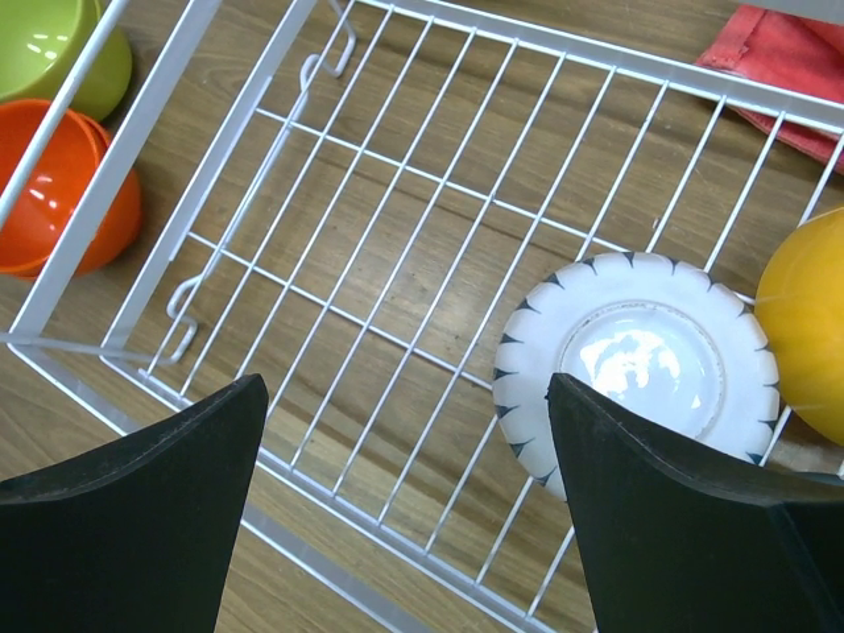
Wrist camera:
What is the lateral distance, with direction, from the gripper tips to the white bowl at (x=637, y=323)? Right by 8.0 centimetres.
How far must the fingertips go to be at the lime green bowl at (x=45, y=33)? Around 42.7 centimetres.
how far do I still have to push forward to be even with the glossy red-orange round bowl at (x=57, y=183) Around 22.6 centimetres.
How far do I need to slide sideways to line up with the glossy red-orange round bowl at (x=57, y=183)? Left by 25.2 centimetres.
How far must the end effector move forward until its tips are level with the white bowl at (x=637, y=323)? Around 3.2 centimetres.
